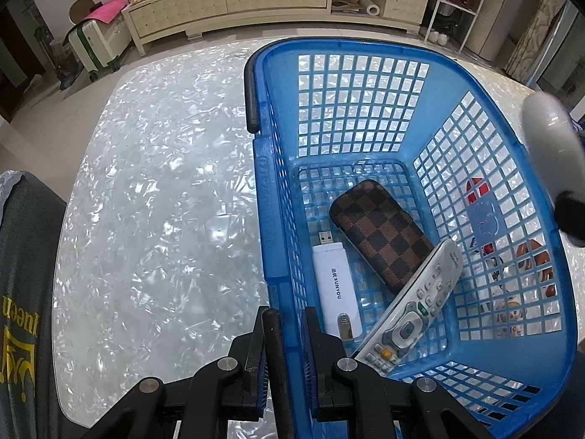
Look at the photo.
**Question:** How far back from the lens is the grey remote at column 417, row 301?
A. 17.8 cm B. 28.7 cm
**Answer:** A

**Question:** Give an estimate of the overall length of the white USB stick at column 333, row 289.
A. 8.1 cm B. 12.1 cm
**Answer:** A

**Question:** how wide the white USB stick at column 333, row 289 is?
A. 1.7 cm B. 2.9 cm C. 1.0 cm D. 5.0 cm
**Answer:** B

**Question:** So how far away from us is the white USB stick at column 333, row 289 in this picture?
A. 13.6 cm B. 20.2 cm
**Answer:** B

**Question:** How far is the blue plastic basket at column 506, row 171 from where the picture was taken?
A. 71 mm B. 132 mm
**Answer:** B

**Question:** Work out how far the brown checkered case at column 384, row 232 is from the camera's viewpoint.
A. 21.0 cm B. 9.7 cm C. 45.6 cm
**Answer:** A

